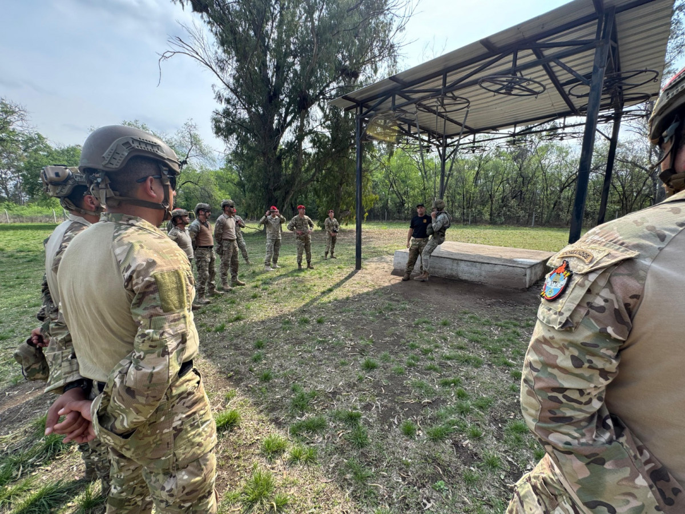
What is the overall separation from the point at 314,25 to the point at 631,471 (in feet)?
58.9

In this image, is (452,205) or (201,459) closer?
(201,459)

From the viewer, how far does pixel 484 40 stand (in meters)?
4.29

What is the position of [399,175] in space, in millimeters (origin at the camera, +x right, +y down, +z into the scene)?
(7362, -10618, 36312)

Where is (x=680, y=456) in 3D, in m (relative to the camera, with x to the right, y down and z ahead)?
(0.88, 0.52, 0.73)

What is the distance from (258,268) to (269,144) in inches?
386

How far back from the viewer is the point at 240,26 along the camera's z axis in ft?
44.2

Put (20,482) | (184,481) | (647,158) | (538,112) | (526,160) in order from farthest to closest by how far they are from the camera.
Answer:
(526,160), (647,158), (538,112), (20,482), (184,481)

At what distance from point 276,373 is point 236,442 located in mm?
1032

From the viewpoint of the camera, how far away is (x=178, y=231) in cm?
521

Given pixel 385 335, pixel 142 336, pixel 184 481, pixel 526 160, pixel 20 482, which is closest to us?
pixel 142 336

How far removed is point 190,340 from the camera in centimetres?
129

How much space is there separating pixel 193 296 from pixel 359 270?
7.11 meters

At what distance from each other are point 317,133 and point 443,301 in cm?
1382

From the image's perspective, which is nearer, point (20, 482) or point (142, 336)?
point (142, 336)

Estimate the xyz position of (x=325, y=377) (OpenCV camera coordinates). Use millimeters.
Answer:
(-205, 1417, 3303)

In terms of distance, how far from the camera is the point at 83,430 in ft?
4.36

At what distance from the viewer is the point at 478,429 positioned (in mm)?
2459

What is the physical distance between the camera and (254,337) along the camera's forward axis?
440 centimetres

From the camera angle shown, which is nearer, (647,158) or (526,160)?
(647,158)

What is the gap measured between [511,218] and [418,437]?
1199 inches

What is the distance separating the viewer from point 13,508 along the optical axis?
1.88m

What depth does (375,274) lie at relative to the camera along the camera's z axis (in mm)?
7988
